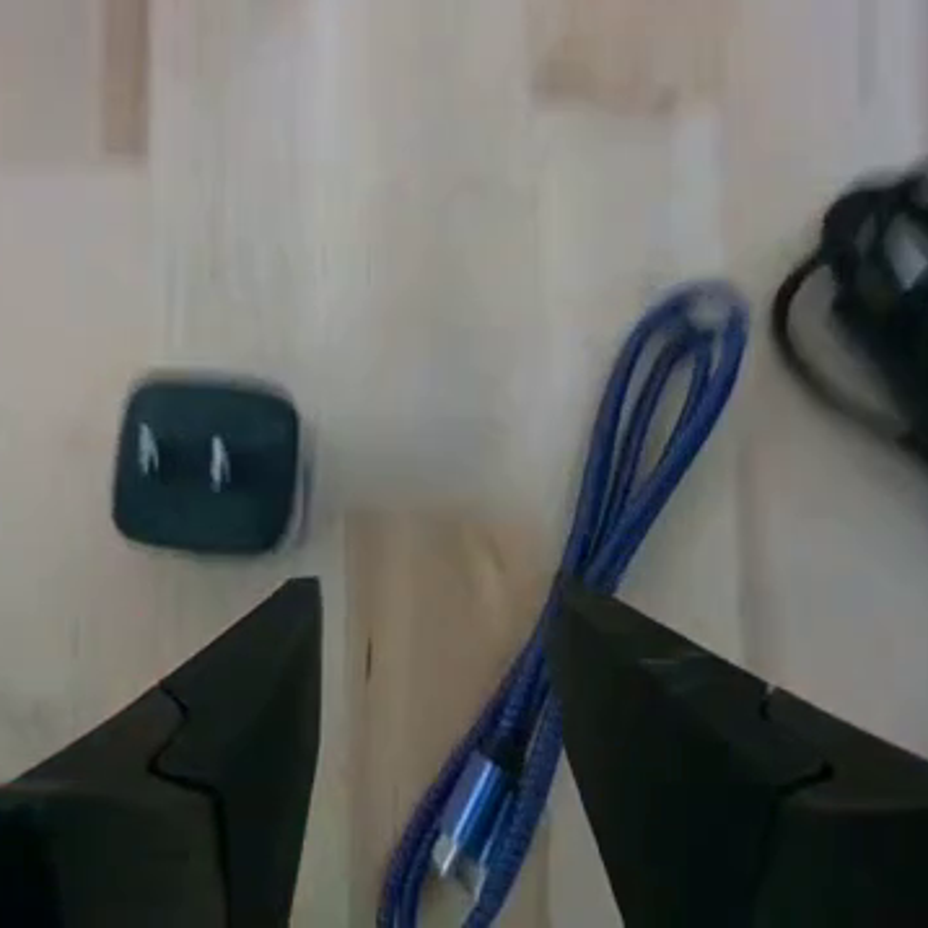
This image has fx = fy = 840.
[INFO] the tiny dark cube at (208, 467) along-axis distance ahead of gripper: 4.5 centimeters.
